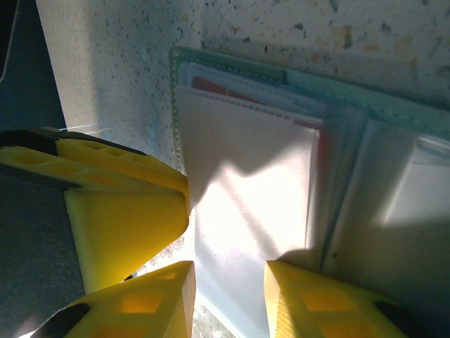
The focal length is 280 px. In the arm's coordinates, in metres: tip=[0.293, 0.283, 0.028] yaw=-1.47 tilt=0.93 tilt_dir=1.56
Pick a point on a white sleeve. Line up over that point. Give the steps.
White sleeve: pixel (246, 183)
Spot straight below the gripper: (253, 261)
Gap right in the image ≈ -0.001 m
Gap up in the image ≈ 0.030 m
Image right, in the arm's axes = (cos(yaw), sin(yaw)) = (cos(-1.47), sin(-1.47)) = (0.101, -0.995)
Image up, in the arm's axes = (-sin(yaw), cos(yaw)) = (0.995, 0.101)
Move = gap right · image right + gap up · image up = -0.001 · (0.101, -0.995) + 0.030 · (0.995, 0.101) = (0.030, 0.004) m
Goal = tip + move = (0.293, 0.283) + (0.030, 0.004) = (0.323, 0.287) m
Length of the move = √(0.030² + 0.004²) = 0.030 m
Lined up before moving (within 0.02 m)? 0.030 ≥ 0.02, so no
